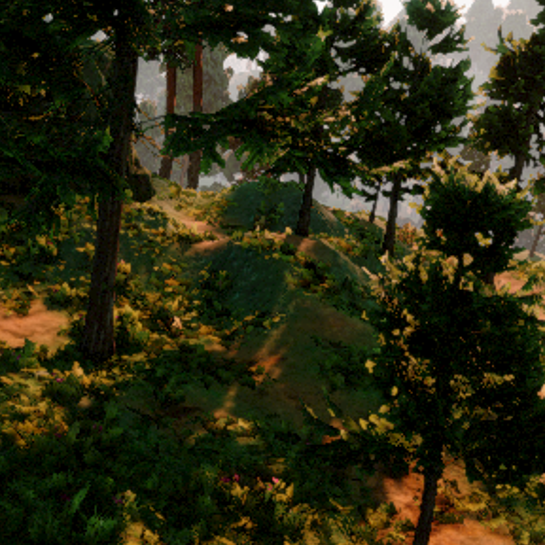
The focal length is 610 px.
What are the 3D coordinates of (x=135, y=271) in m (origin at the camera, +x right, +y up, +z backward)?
(-2.89, 0.03, -12.22)

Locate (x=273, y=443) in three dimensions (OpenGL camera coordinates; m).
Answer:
(-0.05, -2.12, -7.68)

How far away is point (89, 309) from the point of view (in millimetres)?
8924

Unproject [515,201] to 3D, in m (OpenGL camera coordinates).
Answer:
(1.73, 0.53, -4.75)

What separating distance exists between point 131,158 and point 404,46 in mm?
7464

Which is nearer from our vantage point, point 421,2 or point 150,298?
point 150,298

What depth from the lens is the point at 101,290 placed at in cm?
881

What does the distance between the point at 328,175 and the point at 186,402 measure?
3.63 meters

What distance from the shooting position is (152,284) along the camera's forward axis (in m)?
12.0

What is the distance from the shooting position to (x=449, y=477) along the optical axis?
738 centimetres

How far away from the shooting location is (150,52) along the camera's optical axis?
27.7 metres

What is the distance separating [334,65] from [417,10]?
3.68 meters

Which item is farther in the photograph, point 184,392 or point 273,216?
point 273,216

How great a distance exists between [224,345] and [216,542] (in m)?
4.99

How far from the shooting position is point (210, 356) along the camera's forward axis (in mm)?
9803

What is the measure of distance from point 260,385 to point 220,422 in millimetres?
1508

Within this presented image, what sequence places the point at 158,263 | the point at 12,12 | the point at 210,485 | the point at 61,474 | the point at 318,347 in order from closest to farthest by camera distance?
the point at 61,474
the point at 210,485
the point at 12,12
the point at 318,347
the point at 158,263

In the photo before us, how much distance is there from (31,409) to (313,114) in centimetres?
447

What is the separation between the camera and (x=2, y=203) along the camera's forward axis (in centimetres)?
1316

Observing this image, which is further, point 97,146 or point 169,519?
point 97,146

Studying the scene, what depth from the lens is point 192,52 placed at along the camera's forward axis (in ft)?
26.7

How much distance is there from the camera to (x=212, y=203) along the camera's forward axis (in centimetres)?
1958

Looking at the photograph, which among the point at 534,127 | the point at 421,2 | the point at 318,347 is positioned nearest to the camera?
the point at 318,347
